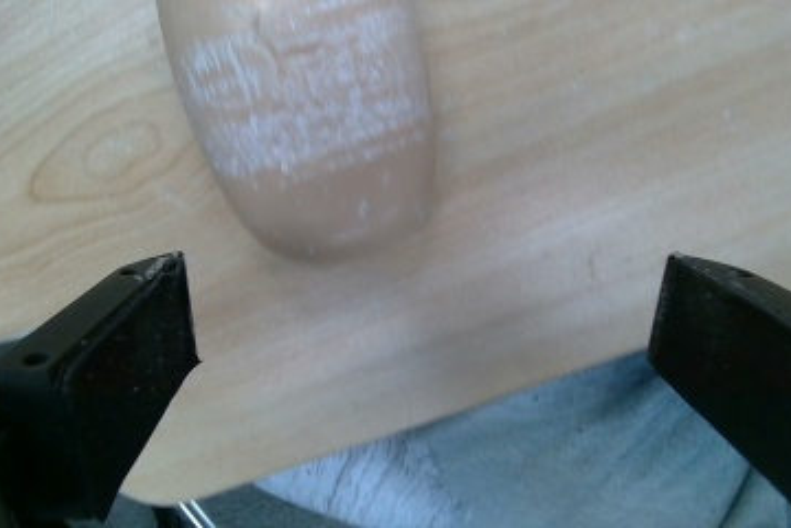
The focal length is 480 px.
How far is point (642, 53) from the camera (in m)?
0.123
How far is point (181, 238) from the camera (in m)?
0.143
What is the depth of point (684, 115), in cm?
12.8
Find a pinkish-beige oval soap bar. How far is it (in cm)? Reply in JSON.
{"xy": [297, 71], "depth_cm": 10.1}
